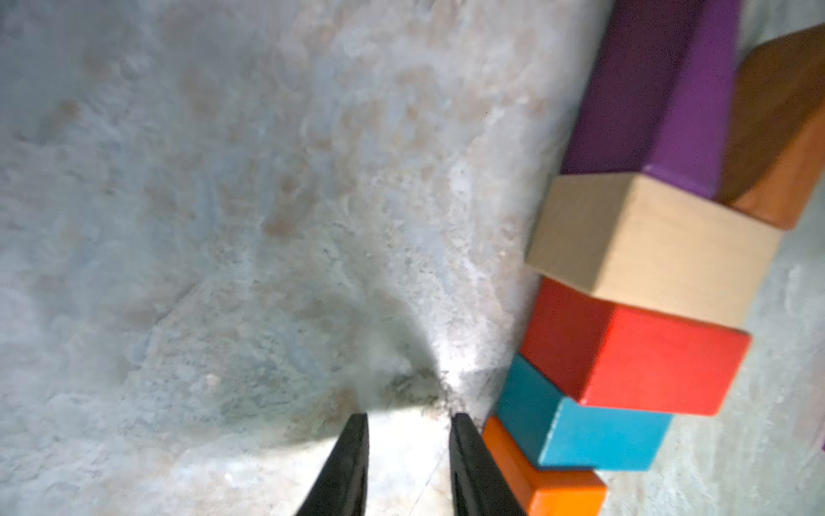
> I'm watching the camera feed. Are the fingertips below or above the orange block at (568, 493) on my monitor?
Above
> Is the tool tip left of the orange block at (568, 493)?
Yes
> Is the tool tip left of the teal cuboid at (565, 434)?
Yes
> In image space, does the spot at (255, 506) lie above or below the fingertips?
Below
